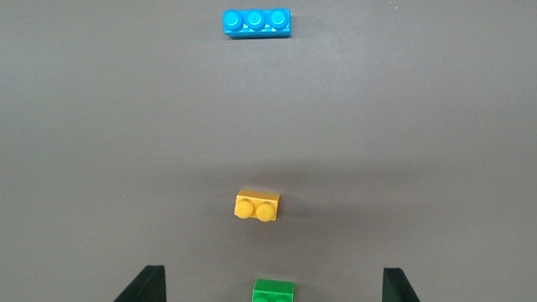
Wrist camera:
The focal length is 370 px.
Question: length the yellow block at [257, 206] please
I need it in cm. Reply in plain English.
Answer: Based on the photo, the length of the yellow block at [257, 206] is estimated at 6cm.

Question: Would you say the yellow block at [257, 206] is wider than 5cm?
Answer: nope

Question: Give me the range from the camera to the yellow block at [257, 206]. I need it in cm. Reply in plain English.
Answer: The estimated depth of the yellow block at [257, 206] from the camera is 55cm.

